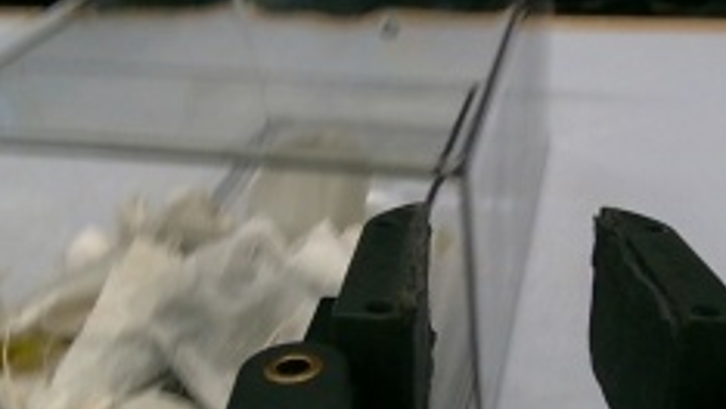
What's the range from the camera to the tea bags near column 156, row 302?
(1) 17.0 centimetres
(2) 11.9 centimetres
1
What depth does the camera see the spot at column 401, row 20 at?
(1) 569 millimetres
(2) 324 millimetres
2
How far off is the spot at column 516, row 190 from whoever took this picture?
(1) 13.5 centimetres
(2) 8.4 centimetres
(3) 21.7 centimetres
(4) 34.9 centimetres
3
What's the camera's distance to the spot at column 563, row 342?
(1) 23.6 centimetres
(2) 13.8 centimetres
1
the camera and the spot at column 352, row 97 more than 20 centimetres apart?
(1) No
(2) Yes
2
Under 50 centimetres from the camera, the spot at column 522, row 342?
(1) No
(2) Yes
2
